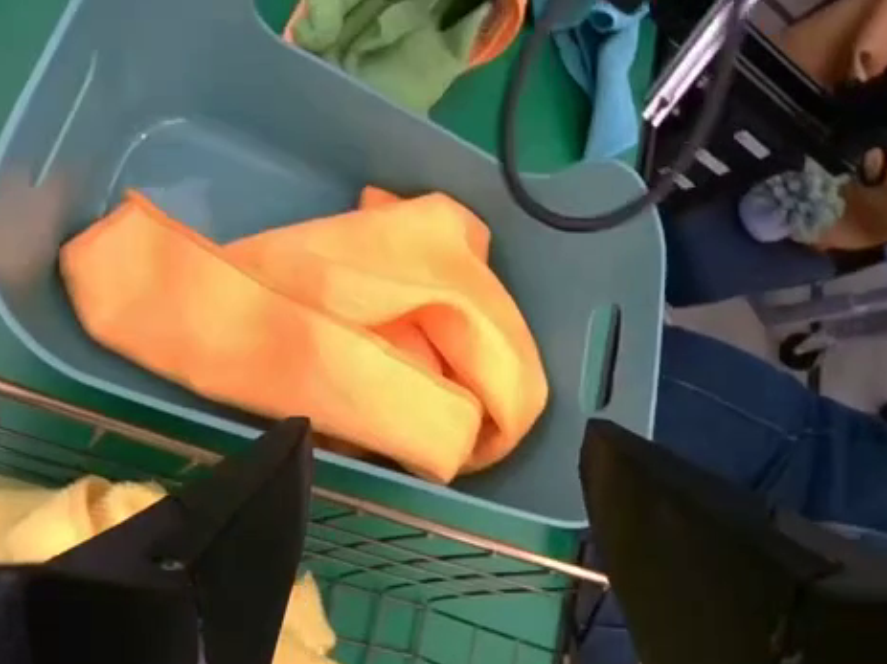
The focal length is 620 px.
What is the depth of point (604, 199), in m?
0.330
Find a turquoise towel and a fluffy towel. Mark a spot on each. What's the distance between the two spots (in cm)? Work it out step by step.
Turquoise towel: at (598, 33), depth ≈ 46.7 cm
Fluffy towel: at (338, 322), depth ≈ 29.0 cm
Gap in the image plane ≈ 29.3 cm
Depth gap = 46.7 − 29.0 = 17.7 cm
Distance = √(gap in the image plane² + depth gap²) = √(29.3² + 17.7²) = 34.2 cm
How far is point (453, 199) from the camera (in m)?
0.354
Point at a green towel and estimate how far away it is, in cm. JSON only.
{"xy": [372, 33], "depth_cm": 35.4}
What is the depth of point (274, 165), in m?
0.348
